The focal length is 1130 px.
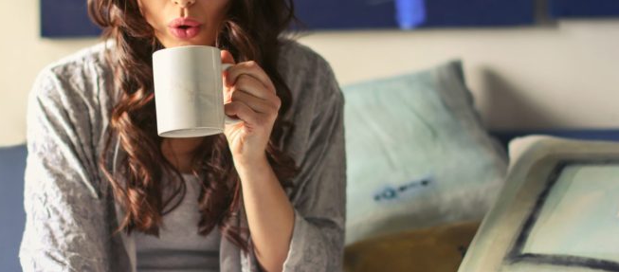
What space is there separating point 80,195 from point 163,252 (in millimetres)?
176

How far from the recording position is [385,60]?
8.42ft

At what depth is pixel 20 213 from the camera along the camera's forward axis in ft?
7.49

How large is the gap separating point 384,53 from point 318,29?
16 centimetres

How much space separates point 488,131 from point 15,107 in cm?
111

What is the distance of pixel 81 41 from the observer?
8.66ft

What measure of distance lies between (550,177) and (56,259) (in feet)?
2.72

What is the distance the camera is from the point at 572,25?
252 cm

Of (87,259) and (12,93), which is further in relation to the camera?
(12,93)

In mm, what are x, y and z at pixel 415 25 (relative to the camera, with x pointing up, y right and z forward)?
(246, 235, 2532)

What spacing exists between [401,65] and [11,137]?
941 millimetres

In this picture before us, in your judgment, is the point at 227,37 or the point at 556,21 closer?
the point at 227,37

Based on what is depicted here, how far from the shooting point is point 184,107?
1.37 meters

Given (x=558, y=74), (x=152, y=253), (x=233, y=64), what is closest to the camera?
(x=233, y=64)

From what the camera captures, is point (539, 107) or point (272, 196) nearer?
point (272, 196)

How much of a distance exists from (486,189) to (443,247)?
23cm

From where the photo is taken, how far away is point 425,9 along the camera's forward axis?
8.29 feet

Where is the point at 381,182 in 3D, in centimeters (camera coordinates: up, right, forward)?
(-9, 14, 223)

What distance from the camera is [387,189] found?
2.22 metres

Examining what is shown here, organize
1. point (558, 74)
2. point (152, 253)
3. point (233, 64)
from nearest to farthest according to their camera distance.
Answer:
point (233, 64), point (152, 253), point (558, 74)

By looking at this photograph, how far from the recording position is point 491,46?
2.54 meters

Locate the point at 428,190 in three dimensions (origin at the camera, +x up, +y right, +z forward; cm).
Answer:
(-11, 23, 220)

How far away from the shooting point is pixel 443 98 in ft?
7.74
